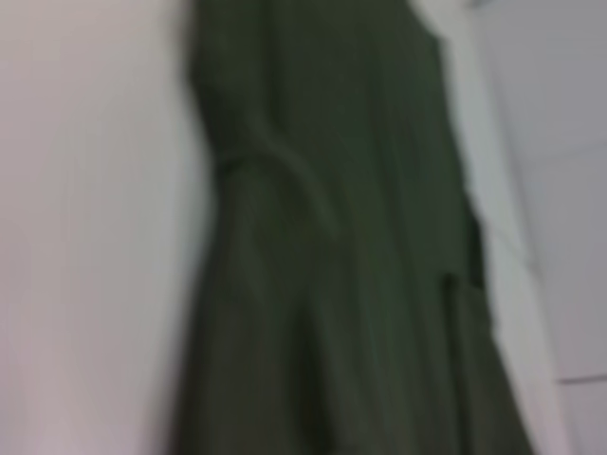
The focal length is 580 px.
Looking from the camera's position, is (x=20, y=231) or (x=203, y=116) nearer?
(x=20, y=231)

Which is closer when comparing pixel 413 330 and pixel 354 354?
pixel 354 354

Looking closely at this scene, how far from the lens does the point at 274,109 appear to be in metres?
0.36

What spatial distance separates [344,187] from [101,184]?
0.730ft

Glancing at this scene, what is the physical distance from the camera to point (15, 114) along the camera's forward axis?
209 mm

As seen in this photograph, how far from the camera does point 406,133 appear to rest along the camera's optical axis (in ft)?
1.93

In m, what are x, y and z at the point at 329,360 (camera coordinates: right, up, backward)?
(0.018, -0.070, -0.312)

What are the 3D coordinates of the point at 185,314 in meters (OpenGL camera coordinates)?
(-0.049, -0.036, -0.253)

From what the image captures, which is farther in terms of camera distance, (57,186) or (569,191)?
(569,191)

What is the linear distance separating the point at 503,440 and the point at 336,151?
1.016ft

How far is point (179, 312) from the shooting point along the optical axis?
0.25 m

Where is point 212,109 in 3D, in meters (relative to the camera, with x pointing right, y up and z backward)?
(-0.045, 0.065, -0.308)

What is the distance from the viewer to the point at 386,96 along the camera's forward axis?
568 mm

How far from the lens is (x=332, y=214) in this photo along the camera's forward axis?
0.40 m

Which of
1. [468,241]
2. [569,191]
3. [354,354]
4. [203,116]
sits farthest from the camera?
[569,191]

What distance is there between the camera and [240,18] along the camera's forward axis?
0.36 metres

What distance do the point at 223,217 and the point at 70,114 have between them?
0.08 m

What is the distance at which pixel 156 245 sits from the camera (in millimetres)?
250

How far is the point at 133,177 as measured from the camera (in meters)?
0.25

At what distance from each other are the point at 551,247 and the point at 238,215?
2.602 ft

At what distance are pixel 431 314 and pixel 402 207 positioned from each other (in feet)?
0.32

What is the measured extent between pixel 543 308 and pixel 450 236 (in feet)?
1.33

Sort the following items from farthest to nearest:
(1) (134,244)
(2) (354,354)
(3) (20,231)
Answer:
1. (2) (354,354)
2. (1) (134,244)
3. (3) (20,231)
